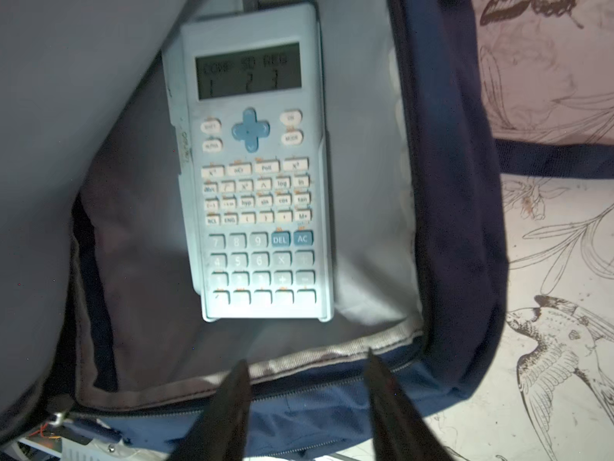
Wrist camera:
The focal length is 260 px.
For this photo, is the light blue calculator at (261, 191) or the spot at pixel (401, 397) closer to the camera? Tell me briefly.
The spot at pixel (401, 397), by the look of it.

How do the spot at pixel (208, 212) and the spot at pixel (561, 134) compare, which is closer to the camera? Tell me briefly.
The spot at pixel (208, 212).

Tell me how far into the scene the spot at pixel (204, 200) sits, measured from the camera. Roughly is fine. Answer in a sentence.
It's 15 centimetres away.

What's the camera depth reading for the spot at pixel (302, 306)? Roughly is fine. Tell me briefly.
Estimated at 14 centimetres.

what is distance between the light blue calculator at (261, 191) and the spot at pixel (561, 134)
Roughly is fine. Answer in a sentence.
My estimate is 22 centimetres.

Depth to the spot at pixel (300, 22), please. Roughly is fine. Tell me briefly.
Roughly 13 centimetres from the viewpoint.

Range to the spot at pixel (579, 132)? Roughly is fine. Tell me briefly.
About 19 centimetres from the camera.

